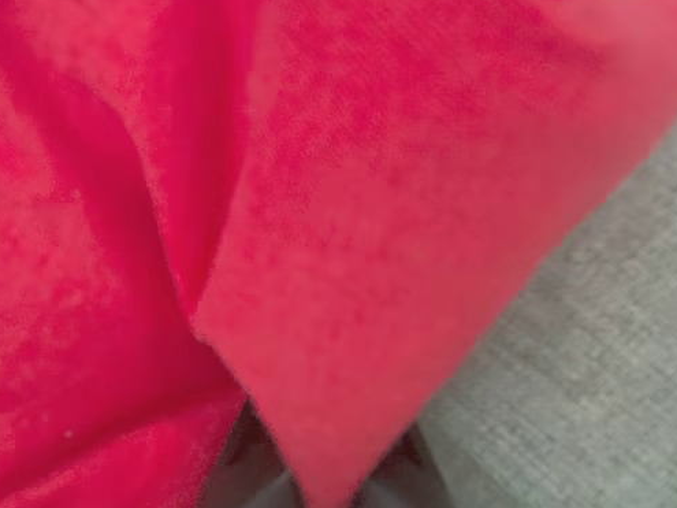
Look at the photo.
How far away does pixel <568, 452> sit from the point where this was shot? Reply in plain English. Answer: Pixel <568, 452> sits 0.087 metres from the camera.
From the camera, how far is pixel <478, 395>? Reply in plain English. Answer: Looking through the camera, pixel <478, 395> is about 0.090 metres away.
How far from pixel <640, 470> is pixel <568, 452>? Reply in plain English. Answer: The real-world distance between pixel <568, 452> and pixel <640, 470> is approximately 0.009 metres.
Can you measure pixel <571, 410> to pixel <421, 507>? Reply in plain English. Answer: Taking depth into account, pixel <571, 410> and pixel <421, 507> are 0.026 metres apart.
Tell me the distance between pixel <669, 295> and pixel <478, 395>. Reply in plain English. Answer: A straight line from pixel <669, 295> to pixel <478, 395> would be 0.026 metres long.
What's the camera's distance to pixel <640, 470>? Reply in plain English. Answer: From the viewpoint of this photo, pixel <640, 470> is 0.085 metres away.
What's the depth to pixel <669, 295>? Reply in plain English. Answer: Pixel <669, 295> has a depth from the camera of 0.084 metres.
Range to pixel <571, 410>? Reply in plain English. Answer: The estimated depth of pixel <571, 410> from the camera is 0.087 metres.
